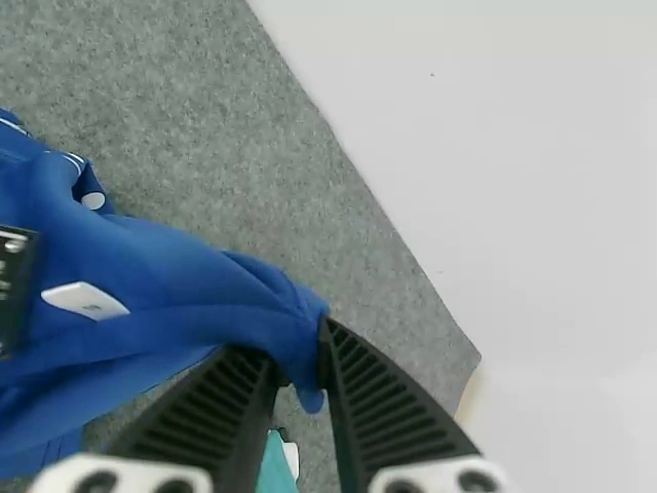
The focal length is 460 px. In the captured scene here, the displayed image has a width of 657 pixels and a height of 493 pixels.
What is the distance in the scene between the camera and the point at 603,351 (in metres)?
0.514

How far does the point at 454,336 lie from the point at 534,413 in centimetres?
12.8

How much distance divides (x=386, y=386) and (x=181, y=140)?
323 mm

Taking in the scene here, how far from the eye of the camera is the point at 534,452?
53.2 centimetres

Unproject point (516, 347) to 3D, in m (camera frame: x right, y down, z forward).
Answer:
(0.225, 0.126, 0.583)

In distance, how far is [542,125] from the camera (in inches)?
15.63

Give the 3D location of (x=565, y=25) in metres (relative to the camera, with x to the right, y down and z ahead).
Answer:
(0.170, -0.166, 0.346)

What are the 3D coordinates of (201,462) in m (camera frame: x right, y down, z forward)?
(-0.024, 0.037, 0.081)

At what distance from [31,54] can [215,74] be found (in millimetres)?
137

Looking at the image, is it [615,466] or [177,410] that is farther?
[615,466]

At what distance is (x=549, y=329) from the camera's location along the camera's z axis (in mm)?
534

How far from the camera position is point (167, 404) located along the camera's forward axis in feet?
0.299

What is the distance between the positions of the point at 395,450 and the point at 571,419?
539 millimetres

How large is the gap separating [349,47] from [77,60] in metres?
0.232

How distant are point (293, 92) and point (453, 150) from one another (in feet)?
0.549

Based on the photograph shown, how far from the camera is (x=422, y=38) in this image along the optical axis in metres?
0.402

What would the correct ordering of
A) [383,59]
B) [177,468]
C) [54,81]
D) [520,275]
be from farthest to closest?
[520,275] > [383,59] > [54,81] > [177,468]

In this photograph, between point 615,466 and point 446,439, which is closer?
point 446,439

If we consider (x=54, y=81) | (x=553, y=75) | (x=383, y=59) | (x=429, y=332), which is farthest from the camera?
(x=429, y=332)

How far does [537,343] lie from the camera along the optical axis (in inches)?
22.02

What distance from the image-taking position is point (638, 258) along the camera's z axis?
1.396 feet

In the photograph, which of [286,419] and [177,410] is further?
[286,419]

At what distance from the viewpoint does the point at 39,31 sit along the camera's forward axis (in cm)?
30.6
